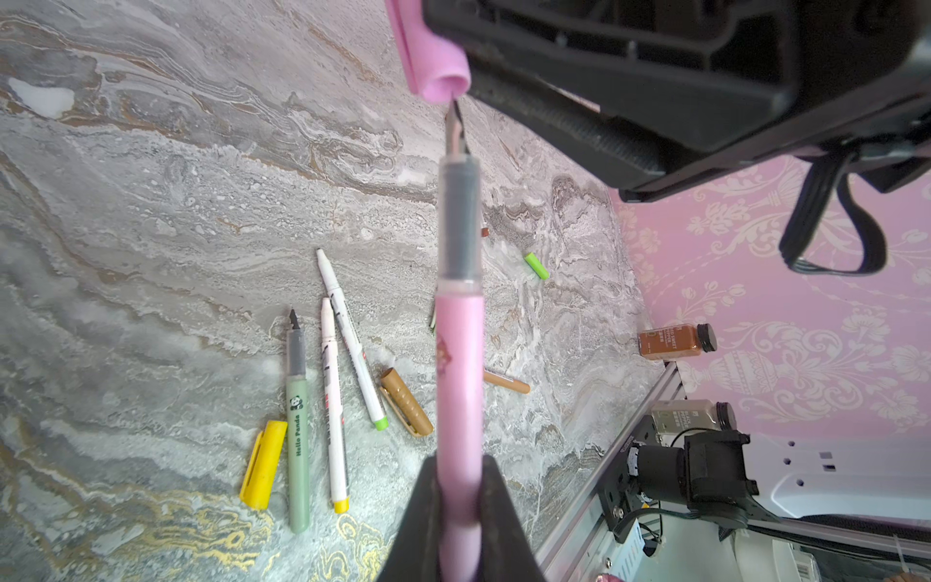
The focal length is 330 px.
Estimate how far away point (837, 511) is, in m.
0.29
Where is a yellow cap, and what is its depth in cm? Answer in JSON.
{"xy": [263, 463], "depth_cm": 18.3}
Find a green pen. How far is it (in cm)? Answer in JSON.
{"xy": [297, 428], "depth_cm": 19.7}
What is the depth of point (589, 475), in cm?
39.9
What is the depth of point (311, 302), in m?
0.23
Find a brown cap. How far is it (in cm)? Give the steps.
Pixel: (405, 400)
Edge pixels: (382, 373), (425, 436)
Size in pixels = sqrt((425 - 382)^2 + (436 - 373)^2) = 76 px
Real size: about 5.7 cm
Depth = focal length * real size / size in pixels = 330 * 5.7 / 76 = 24.8 cm
